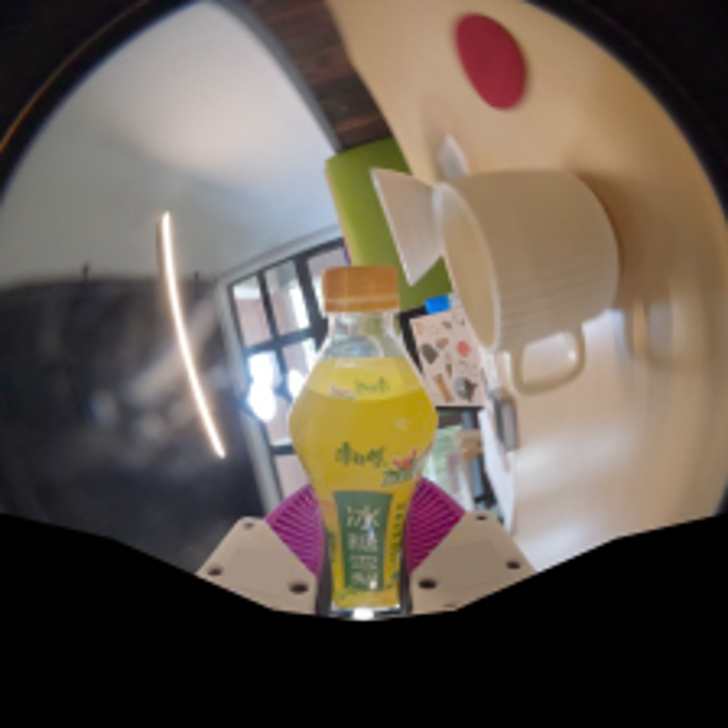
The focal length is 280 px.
How much farther than the surface at (x=450, y=534) is the surface at (x=160, y=313) from the camera, in m?
by 2.096 m
Not the pixel distance, the real one: how far is the surface at (x=251, y=492) from the large white cup at (x=537, y=251), in m?
It comes to 3.621 m.
What's the distance from my viewpoint to the large white cup at (x=537, y=251), in m?
The camera is 0.085 m from the large white cup at (x=537, y=251).
Please report the distance between the lens and the surface at (x=547, y=203). In m, please.
0.081 m or so.
I wonder if the surface at (x=251, y=492) is further away from the camera than the surface at (x=329, y=183).
Yes.
What distance separates the surface at (x=329, y=183) from the surface at (x=547, y=203), in m?
It's about 1.342 m.
Which is nearest the camera out of the surface at (x=222, y=154) and the surface at (x=450, y=576)?
The surface at (x=450, y=576), it seems.
The surface at (x=450, y=576) and the surface at (x=160, y=313): distance, in m?
Straight line: 2.965 m.
